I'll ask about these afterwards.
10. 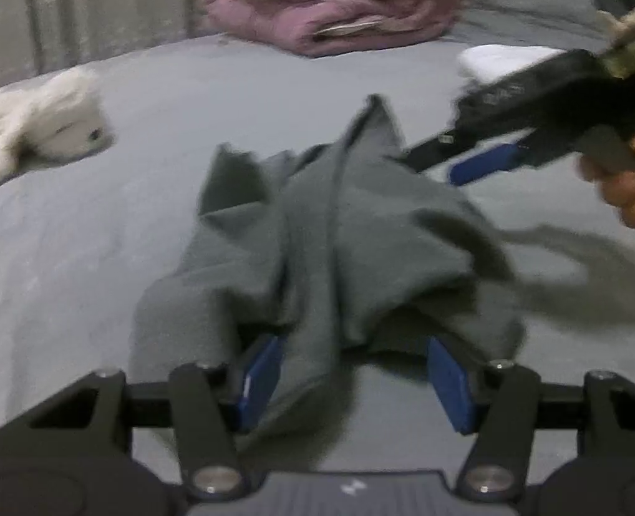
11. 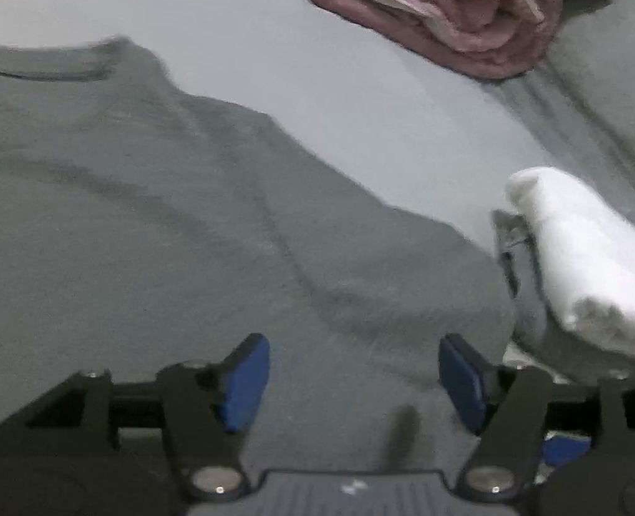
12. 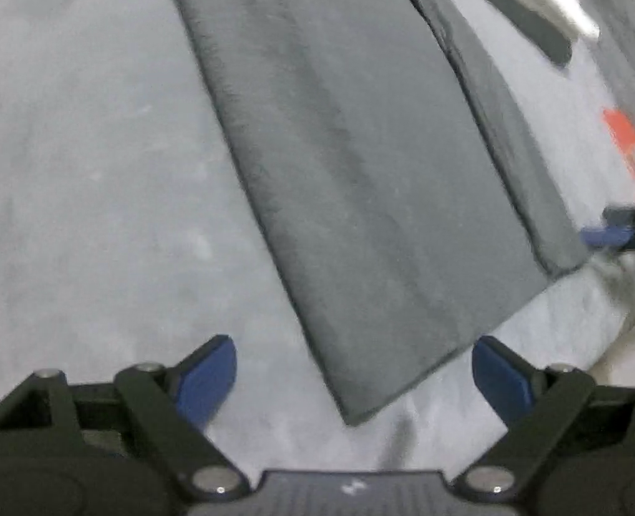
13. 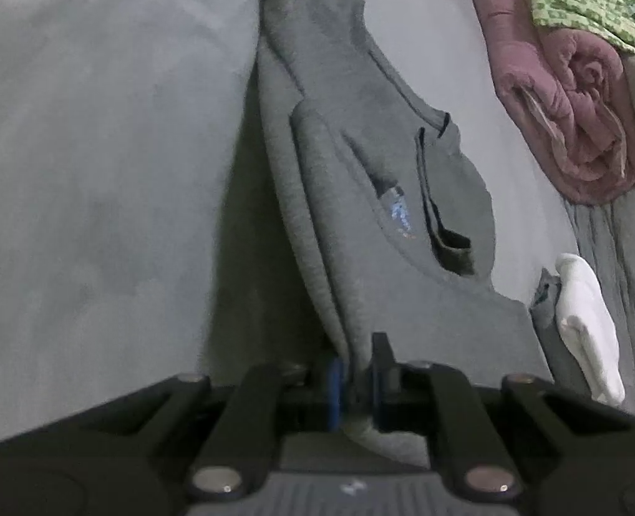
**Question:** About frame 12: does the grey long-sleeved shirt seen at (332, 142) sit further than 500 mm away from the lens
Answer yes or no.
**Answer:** no

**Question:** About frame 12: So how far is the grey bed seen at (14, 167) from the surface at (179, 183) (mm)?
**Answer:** The distance is about 63 mm.

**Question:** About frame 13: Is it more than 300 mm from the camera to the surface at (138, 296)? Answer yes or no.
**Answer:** no

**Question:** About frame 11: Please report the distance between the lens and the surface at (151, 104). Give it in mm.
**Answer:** Depth: 236 mm.

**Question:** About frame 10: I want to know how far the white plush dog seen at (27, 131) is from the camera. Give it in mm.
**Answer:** 509 mm from the camera.

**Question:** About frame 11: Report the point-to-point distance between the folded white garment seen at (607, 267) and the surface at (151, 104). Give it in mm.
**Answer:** I get 300 mm.

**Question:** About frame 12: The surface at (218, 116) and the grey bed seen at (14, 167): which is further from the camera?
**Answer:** That's the surface at (218, 116).

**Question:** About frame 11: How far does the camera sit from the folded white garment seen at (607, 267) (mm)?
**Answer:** Around 271 mm.

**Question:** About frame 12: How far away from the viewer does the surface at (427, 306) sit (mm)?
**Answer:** Close to 213 mm.

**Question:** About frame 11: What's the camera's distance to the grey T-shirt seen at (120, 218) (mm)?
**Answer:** Approximately 182 mm.

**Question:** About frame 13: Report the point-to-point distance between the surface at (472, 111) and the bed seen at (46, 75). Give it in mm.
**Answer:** Close to 625 mm.

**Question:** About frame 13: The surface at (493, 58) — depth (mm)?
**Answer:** Roughly 920 mm.

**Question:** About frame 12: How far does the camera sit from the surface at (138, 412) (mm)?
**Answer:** Approximately 83 mm.

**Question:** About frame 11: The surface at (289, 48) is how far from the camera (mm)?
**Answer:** Roughly 417 mm from the viewpoint.

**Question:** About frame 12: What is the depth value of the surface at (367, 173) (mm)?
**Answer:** 230 mm from the camera.

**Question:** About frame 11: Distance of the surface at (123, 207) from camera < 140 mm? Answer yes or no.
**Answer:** no

